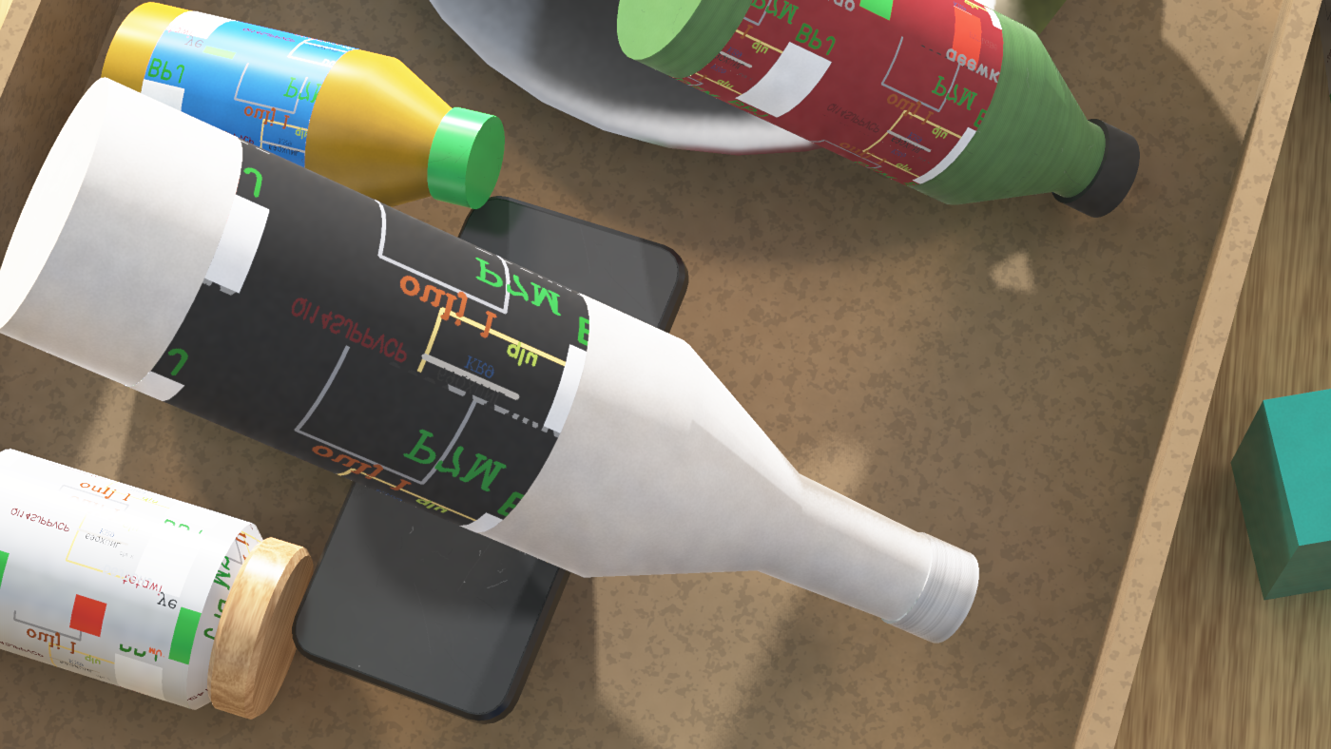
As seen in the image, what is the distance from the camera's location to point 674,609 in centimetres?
101.9

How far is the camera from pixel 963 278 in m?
1.054

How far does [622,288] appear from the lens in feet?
3.222

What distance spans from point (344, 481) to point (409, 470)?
15.5cm

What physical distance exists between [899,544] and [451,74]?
248mm

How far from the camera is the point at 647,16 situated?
0.970 metres

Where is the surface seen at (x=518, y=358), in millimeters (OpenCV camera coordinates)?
(-41, -4, 880)

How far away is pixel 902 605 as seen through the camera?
954mm

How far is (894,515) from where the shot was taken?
1028mm

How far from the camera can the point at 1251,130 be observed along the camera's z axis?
1027mm

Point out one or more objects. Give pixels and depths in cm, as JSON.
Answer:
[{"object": "bottle", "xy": [896, 91], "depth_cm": 97.3}]

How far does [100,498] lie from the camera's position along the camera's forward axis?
0.978m

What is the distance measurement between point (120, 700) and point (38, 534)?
2.90 inches

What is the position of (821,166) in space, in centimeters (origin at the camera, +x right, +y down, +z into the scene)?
(5.3, -7.0, 106.8)

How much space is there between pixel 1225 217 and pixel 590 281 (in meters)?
0.211

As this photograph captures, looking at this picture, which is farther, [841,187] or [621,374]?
[841,187]

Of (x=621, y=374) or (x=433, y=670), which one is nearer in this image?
(x=621, y=374)

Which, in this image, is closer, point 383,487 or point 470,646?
point 383,487
